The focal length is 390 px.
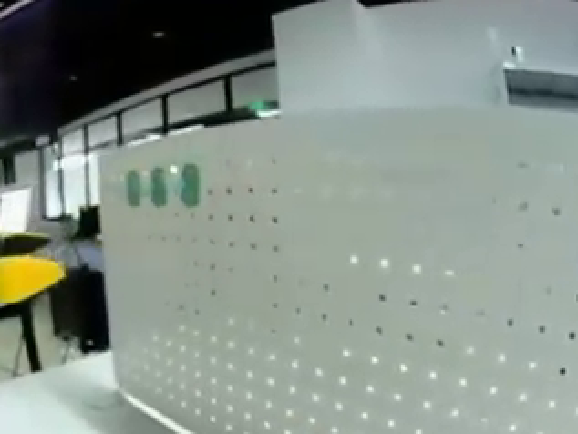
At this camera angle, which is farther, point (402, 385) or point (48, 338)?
point (48, 338)

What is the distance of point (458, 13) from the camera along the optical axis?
2328mm

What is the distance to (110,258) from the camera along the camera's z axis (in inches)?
19.21

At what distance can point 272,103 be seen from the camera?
3.981 m

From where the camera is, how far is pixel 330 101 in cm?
281.5

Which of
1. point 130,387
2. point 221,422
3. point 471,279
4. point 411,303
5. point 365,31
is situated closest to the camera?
point 471,279

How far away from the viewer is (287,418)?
339mm

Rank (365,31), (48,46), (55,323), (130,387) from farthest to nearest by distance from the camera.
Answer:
1. (365,31)
2. (55,323)
3. (48,46)
4. (130,387)

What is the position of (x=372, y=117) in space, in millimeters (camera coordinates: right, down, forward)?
(67, -76, 286)

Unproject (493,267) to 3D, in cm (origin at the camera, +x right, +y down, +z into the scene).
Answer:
(14.5, 2.7, 24.2)

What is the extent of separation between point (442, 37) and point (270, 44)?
1753 millimetres

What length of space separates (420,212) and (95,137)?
18.286 feet

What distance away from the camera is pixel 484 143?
0.242 metres

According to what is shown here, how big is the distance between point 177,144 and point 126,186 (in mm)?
109

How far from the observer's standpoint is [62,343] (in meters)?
2.401

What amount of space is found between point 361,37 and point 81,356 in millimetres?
3083

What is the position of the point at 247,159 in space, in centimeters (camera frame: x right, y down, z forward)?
(-3.7, -5.3, 35.2)

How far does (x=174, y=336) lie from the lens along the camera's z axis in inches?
16.69

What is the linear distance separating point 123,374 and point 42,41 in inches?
24.92

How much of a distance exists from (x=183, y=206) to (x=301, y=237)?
0.480ft

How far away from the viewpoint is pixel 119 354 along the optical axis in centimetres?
49.8

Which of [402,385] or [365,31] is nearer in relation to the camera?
[402,385]

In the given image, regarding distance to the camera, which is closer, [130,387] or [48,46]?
[130,387]
